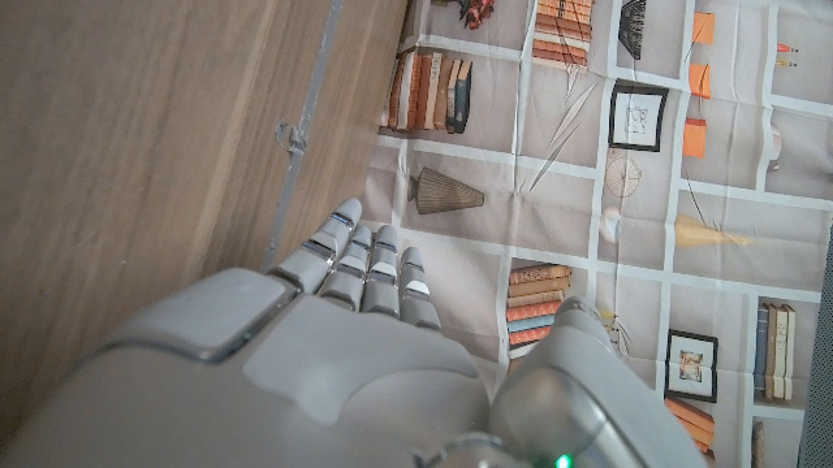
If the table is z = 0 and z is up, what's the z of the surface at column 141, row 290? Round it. About 0 centimeters
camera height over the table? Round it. About 12 centimeters
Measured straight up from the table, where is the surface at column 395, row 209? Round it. About 6 centimeters
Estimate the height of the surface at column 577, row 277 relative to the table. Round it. About 40 centimeters
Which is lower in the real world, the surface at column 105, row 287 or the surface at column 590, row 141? The surface at column 105, row 287
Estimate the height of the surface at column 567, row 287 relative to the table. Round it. About 39 centimeters
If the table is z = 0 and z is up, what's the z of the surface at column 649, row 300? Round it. About 54 centimeters
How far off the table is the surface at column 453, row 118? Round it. About 13 centimeters
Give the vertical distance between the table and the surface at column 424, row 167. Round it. About 10 centimeters
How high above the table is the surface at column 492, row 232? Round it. About 24 centimeters
